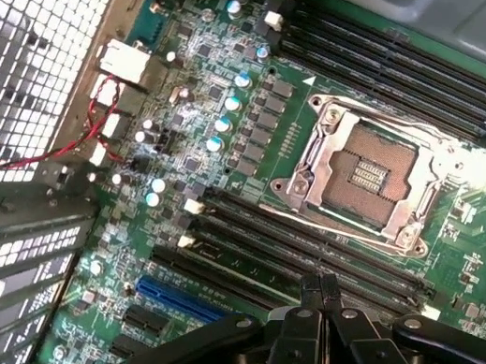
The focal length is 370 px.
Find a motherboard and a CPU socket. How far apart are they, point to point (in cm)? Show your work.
Motherboard: at (305, 137), depth ≈ 22.2 cm
CPU socket: at (372, 169), depth ≈ 22.0 cm
Difference in the image plane ≈ 4.4 cm
Depth difference = 22.2 - 22.0 = 0.2 cm
Straight-line distance = sqrt(difference in the image plane^2 + depth difference^2) = sqrt(4.4^2 + 0.2^2) = 4.4 cm
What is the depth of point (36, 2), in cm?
14.5
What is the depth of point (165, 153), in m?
0.22
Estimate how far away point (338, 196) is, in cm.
21.9
